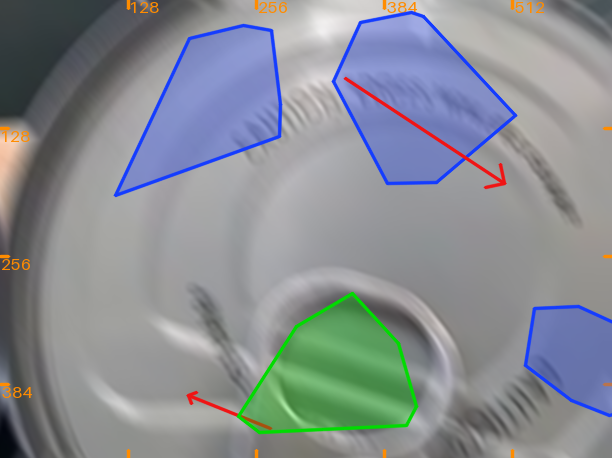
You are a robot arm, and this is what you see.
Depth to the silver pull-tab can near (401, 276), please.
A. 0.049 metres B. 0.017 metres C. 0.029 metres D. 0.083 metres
D
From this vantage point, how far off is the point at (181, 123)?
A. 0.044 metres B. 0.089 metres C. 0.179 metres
B
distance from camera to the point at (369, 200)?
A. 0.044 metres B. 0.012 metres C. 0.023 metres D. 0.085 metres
D
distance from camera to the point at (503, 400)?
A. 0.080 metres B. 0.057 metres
A
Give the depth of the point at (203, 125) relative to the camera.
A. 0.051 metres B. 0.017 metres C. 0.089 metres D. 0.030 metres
C
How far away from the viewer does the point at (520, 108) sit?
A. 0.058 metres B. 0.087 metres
B
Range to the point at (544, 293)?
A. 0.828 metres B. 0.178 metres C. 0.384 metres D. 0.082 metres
D
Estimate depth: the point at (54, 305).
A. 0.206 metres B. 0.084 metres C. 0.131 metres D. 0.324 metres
B
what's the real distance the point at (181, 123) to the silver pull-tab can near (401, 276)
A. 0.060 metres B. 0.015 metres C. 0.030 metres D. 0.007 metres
C
